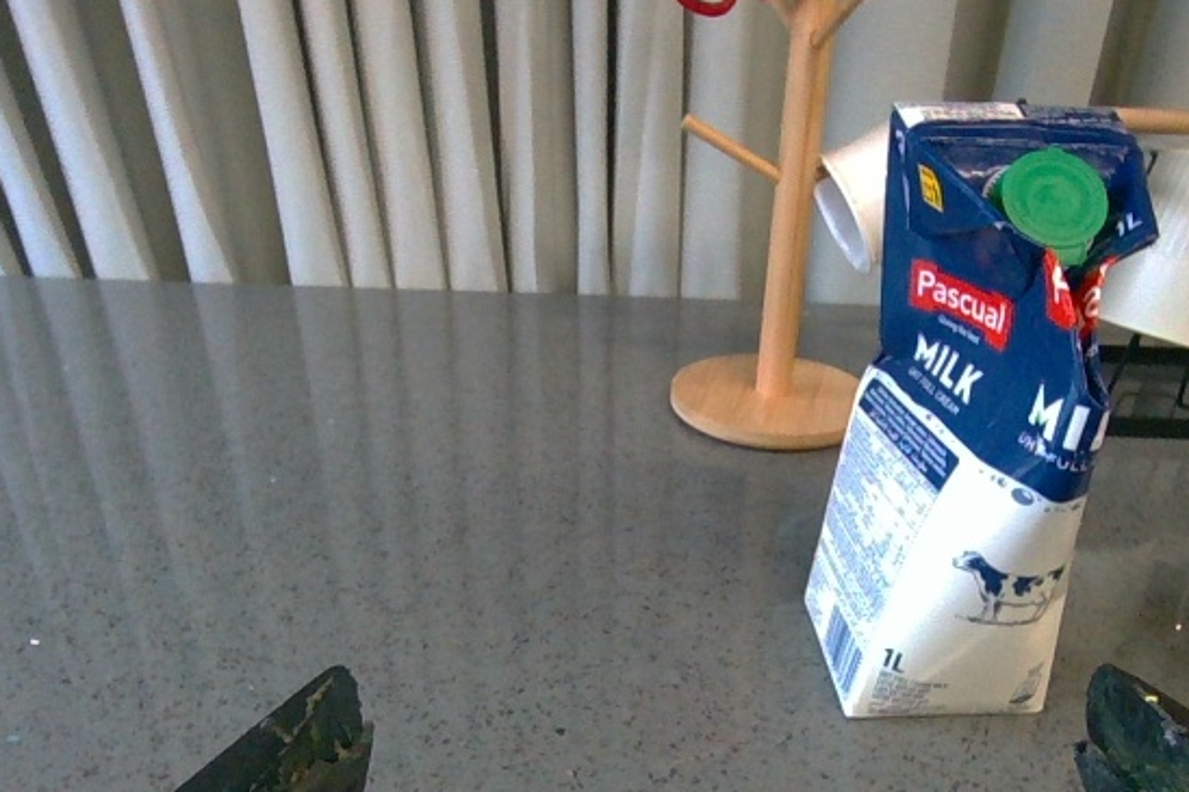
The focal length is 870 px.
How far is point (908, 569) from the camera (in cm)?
27.9
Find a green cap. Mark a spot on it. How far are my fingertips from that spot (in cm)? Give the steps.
Where the fingertips would meet: pixel (708, 680), depth ~ 10.2 cm
Green cap: pixel (1053, 196), depth ~ 23.3 cm
Forward = object depth - fingertip depth = 23.3 - 10.2 = 13.1 cm
Right of the fingertips ~ 10.5 cm
Down from the fingertips ~ -10.3 cm
Distance = sqrt(forward**2 + right**2 + down**2) = sqrt(13.1**2 + 10.5**2 + (-10.3)**2) = 19.7 cm
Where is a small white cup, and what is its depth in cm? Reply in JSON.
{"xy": [1187, 289], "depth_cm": 46.4}
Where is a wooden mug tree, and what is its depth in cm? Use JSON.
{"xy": [769, 398], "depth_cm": 53.0}
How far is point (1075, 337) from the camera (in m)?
0.218
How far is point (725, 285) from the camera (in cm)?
73.8
